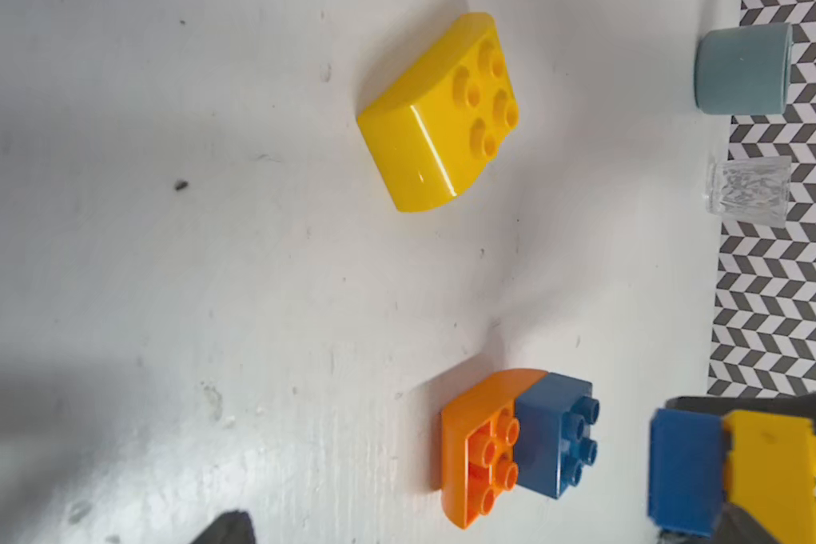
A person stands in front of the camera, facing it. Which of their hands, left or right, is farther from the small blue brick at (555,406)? Right.
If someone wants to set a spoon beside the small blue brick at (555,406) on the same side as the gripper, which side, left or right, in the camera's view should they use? Left.
